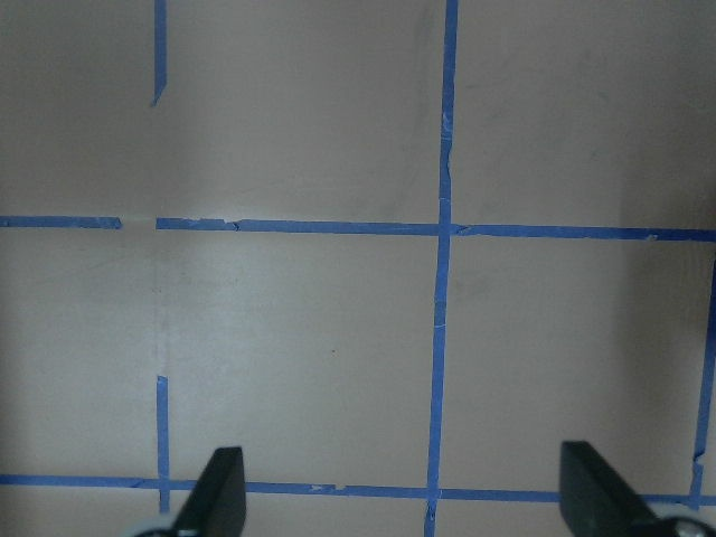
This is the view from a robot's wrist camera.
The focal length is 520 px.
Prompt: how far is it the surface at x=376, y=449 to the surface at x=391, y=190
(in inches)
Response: 9.1

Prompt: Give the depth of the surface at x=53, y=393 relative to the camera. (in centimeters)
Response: 46.8

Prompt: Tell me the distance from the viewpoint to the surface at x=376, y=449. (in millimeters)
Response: 468

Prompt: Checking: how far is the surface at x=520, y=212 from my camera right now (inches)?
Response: 17.5

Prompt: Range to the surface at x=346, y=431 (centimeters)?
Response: 46.7

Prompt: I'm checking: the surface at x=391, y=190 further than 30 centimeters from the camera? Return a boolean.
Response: True

